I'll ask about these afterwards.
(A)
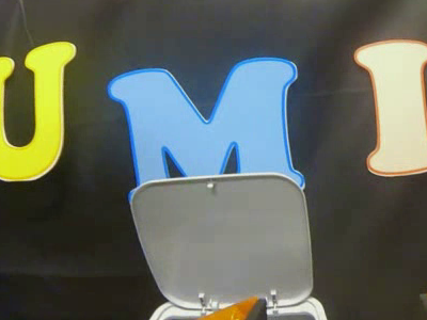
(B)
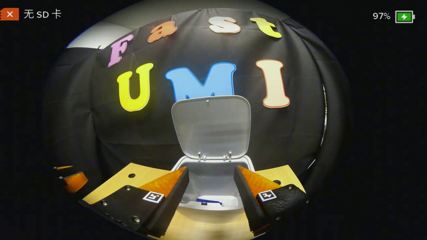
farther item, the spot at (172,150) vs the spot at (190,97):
The spot at (172,150)
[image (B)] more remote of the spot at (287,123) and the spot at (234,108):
The spot at (287,123)
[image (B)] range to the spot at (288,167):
19.6 inches
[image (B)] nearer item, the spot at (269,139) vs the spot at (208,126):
The spot at (208,126)
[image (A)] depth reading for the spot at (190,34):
24.0 inches
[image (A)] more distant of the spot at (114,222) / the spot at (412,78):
The spot at (114,222)
